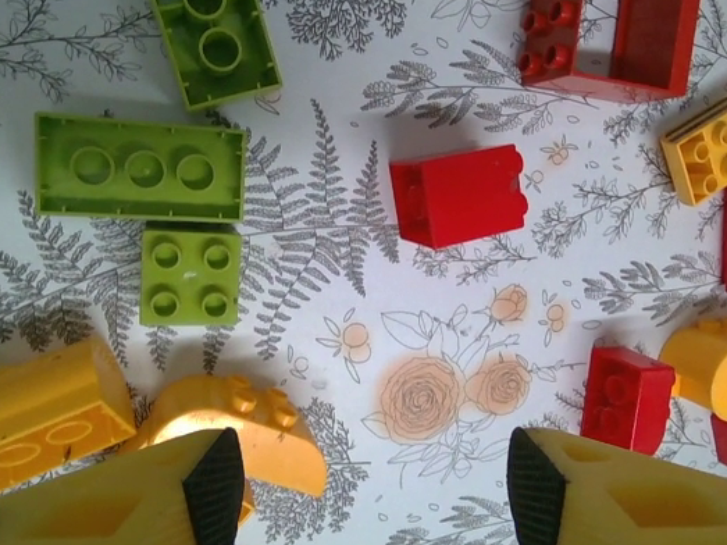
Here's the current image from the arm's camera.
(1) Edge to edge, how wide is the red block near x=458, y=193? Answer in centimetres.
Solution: 3.2cm
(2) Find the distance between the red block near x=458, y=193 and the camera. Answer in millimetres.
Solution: 192mm
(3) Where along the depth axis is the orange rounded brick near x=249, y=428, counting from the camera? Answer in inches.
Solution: 7.1in
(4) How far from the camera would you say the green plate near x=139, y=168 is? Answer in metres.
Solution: 0.177m
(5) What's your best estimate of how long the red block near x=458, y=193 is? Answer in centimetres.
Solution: 4.8cm
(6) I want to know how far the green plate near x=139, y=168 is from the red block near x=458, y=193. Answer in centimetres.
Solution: 10.8cm
